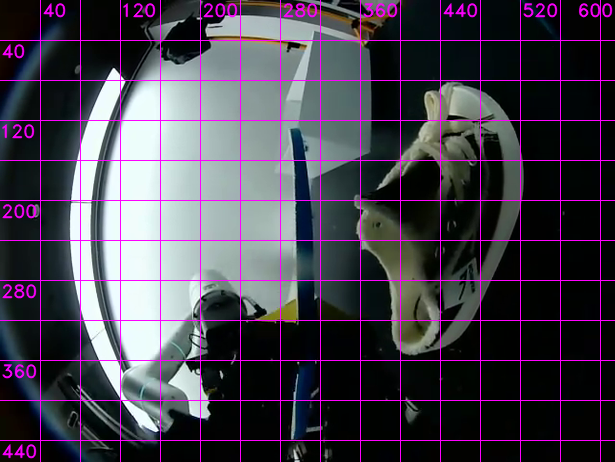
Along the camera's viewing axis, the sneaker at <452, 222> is 103 millimetres out.
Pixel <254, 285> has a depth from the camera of 1545 millimetres.
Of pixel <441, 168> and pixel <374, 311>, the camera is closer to pixel <441, 168>.
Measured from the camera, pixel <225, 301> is 281 millimetres away.
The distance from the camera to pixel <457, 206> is 103 millimetres.
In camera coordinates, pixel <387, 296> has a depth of 271 millimetres.
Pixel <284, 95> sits 1395 millimetres from the camera.
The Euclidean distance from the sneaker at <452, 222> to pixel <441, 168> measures 36 millimetres.
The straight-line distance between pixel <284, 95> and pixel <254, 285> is 1560 millimetres.
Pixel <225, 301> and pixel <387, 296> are 246 millimetres apart.
